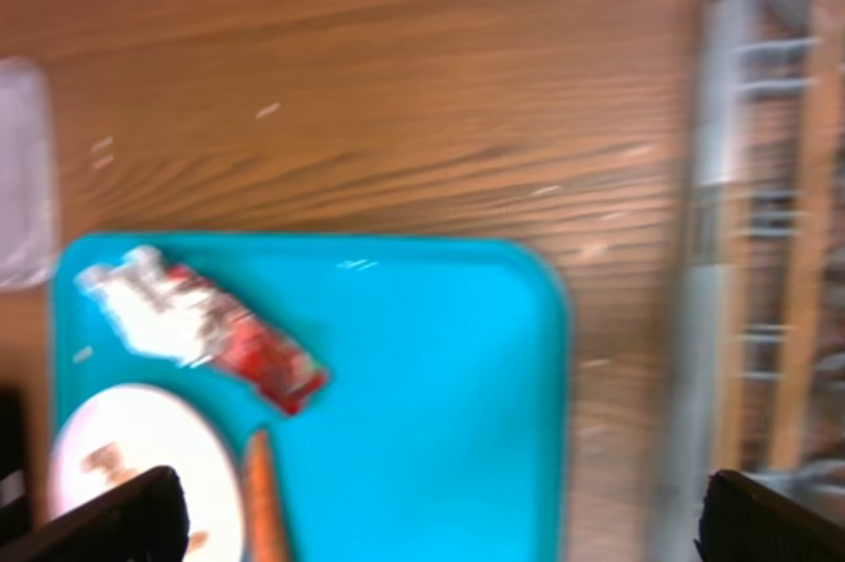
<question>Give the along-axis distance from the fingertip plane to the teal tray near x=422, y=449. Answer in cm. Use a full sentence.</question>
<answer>The gripper's remaining advance to be level with the teal tray near x=422, y=449 is 20.5 cm.</answer>
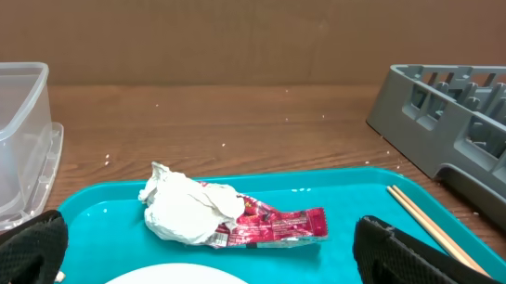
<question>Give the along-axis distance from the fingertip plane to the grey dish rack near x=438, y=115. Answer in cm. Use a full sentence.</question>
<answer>The gripper's remaining advance to be level with the grey dish rack near x=438, y=115 is 29.7 cm.</answer>
